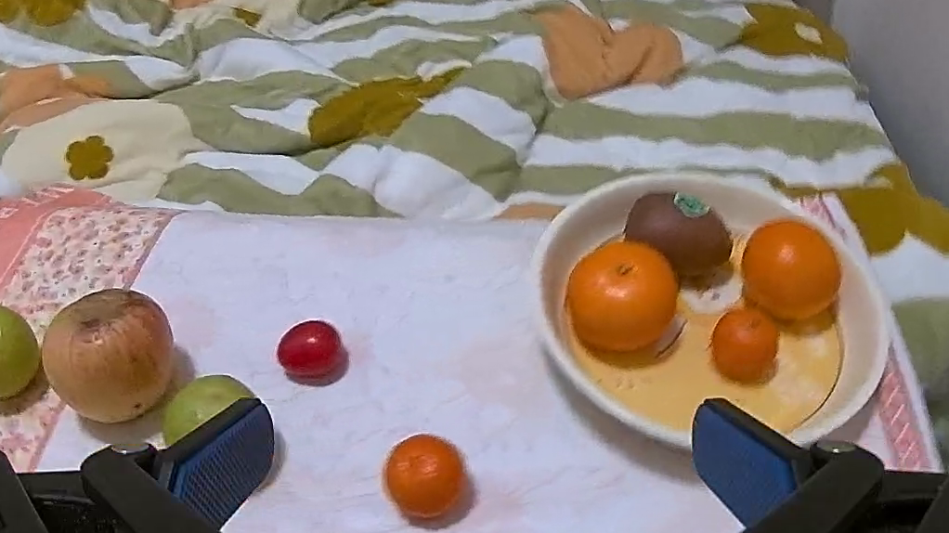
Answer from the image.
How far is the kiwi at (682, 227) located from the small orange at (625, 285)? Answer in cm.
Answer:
6.4
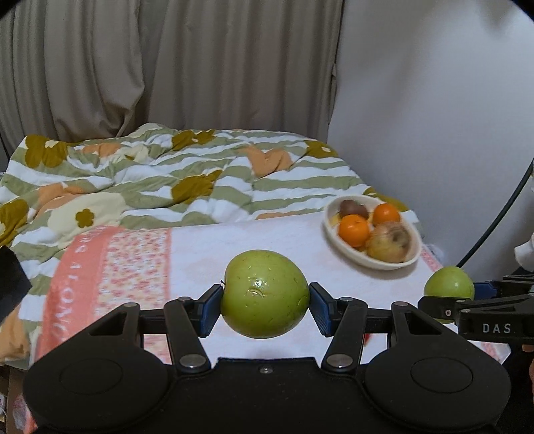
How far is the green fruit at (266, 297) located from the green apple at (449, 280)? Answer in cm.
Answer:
16.0
